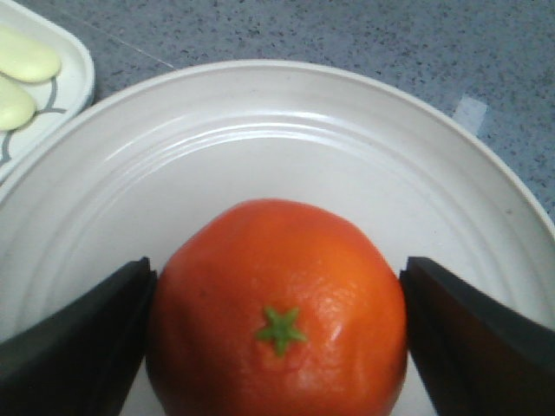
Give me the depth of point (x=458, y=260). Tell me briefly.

The z-distance from the camera to point (x=458, y=260) is 16.1 cm.

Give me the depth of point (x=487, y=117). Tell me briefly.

The z-distance from the camera to point (x=487, y=117) is 20.3 cm.

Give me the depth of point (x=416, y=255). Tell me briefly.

The z-distance from the camera to point (x=416, y=255) is 16.1 cm.

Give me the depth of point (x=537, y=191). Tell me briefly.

The z-distance from the camera to point (x=537, y=191) is 18.7 cm.

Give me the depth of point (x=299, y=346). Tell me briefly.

The z-distance from the camera to point (x=299, y=346) is 8.3 cm.

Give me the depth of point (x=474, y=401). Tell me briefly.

The z-distance from the camera to point (x=474, y=401) is 8.4 cm.

